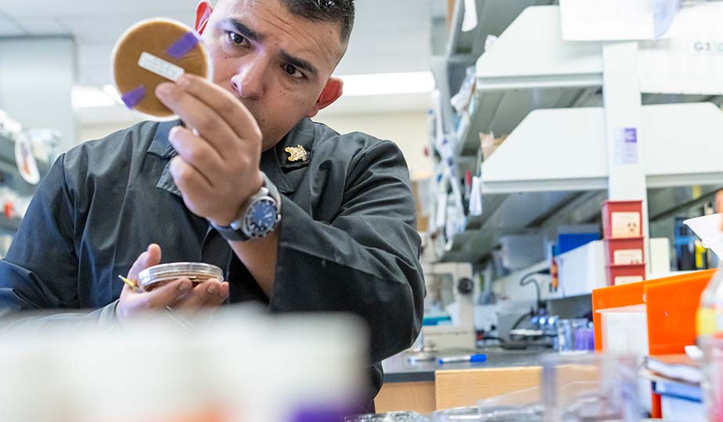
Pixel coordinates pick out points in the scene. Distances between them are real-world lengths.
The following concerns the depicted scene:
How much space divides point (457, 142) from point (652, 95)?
3.40ft

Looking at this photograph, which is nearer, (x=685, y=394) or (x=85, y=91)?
(x=685, y=394)

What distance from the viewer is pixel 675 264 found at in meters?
3.52

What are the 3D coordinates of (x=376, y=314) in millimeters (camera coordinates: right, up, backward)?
(22, -153, -1201)

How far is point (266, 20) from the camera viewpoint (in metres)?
1.49

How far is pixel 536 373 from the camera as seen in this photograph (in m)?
2.65

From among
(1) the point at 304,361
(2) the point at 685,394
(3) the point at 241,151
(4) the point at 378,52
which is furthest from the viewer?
(4) the point at 378,52

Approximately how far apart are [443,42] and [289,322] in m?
5.61

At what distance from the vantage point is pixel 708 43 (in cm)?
265

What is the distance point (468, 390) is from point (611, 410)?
7.19 feet

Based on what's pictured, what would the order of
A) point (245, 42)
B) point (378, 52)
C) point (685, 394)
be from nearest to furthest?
point (685, 394), point (245, 42), point (378, 52)

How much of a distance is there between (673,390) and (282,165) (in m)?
0.97

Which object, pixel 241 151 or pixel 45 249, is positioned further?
pixel 45 249

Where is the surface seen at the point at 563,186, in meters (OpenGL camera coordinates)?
(0.68, 0.08, -2.71)

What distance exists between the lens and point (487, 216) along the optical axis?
397cm

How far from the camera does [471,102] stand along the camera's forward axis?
307 cm

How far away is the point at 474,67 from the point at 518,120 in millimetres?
639

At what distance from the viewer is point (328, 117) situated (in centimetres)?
878

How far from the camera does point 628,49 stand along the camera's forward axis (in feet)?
8.78

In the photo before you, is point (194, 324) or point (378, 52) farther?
point (378, 52)

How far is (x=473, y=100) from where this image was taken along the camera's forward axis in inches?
118

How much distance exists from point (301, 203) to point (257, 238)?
1.67 feet

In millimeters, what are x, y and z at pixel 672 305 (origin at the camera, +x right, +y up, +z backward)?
(430, -131, -1110)
